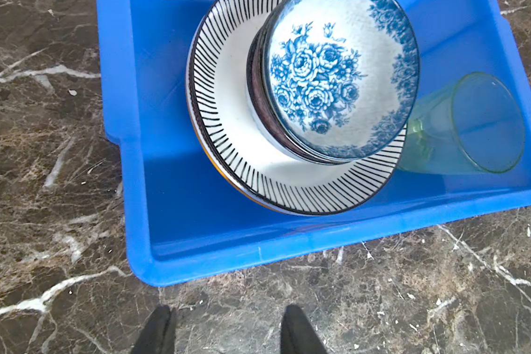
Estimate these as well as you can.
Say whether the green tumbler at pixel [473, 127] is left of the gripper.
No.
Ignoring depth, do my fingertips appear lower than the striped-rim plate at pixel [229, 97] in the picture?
Yes.
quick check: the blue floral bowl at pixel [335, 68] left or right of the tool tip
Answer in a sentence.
The side of the gripper that the blue floral bowl at pixel [335, 68] is on is the right.
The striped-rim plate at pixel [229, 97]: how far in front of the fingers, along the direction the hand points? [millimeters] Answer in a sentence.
Projected onto the approach axis, the distance from the fingertips to the striped-rim plate at pixel [229, 97] comes to 199 millimeters.
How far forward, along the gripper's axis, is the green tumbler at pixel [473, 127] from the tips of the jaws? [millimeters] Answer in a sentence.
The forward distance from the fingertips along the approach axis to the green tumbler at pixel [473, 127] is 230 millimeters.
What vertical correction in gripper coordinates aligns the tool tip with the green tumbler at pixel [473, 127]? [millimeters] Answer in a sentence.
The gripper's vertical error to the green tumbler at pixel [473, 127], expressed in its own frame, is 41 millimeters down.
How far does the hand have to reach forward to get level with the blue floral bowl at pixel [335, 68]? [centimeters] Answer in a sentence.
In the gripper's forward direction, the gap from the tips to the blue floral bowl at pixel [335, 68] measures 19.4 centimeters.
